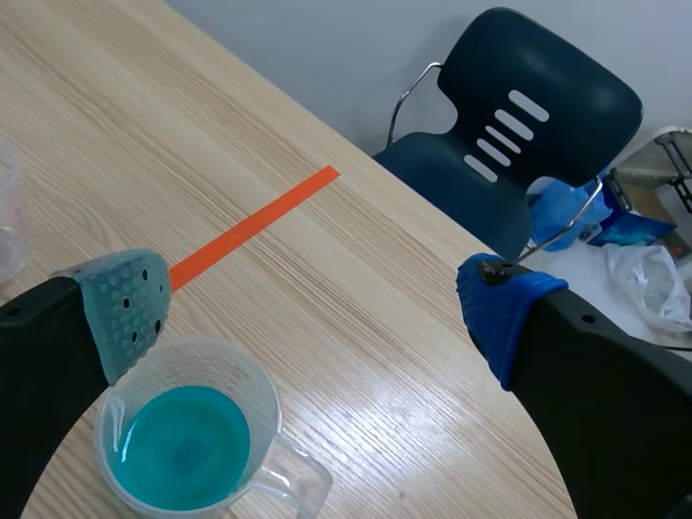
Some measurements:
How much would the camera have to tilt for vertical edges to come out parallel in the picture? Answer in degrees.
49°

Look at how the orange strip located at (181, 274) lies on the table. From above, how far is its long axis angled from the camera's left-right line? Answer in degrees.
54°

